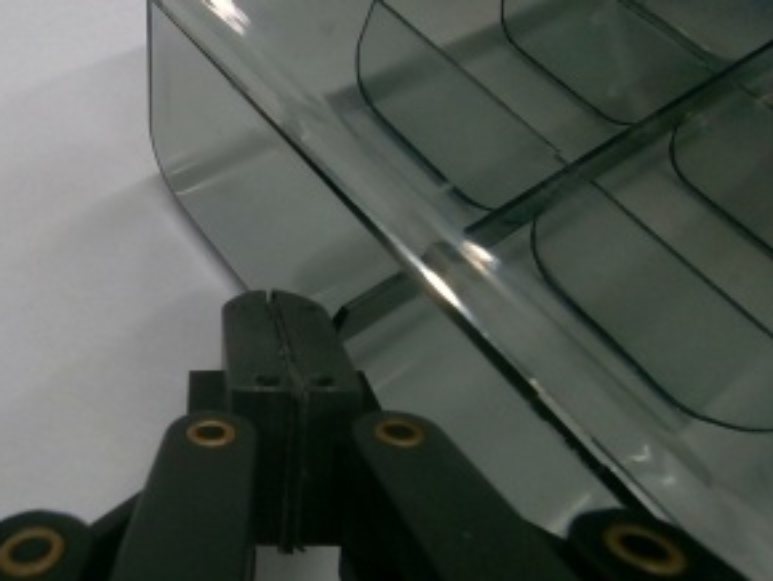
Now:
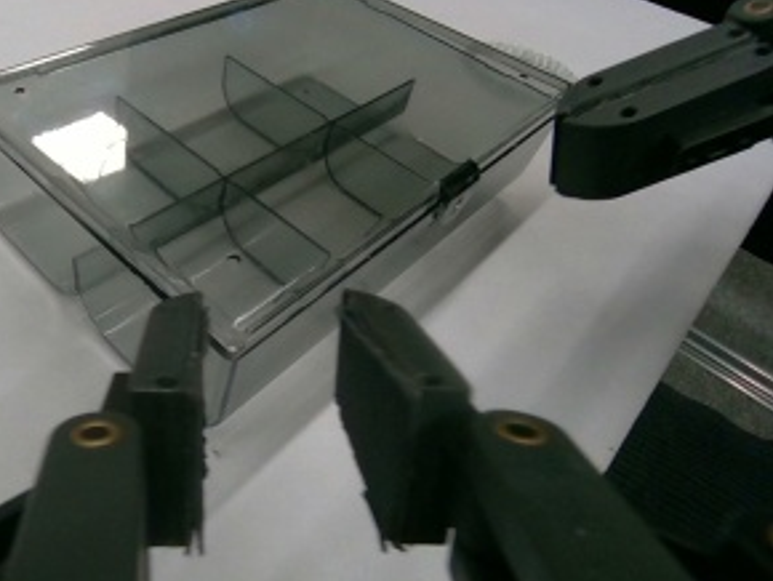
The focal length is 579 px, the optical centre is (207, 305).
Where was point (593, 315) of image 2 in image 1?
out of view
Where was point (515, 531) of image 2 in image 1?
on the gripper
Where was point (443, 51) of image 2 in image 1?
out of view
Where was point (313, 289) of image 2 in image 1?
moved
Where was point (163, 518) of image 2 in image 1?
on the gripper
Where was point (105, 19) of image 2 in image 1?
out of view
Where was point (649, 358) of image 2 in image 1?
out of view
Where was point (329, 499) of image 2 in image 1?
out of view
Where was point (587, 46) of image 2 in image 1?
out of view
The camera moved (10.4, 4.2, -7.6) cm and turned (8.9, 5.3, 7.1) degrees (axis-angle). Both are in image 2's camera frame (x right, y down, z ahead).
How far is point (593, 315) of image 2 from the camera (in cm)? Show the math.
In image 1: out of view, so can't triangulate
Depth ≈ 20.7 cm
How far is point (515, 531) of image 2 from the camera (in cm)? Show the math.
In image 1: it moves with the camera, so can't triangulate
Depth ≈ 5.5 cm
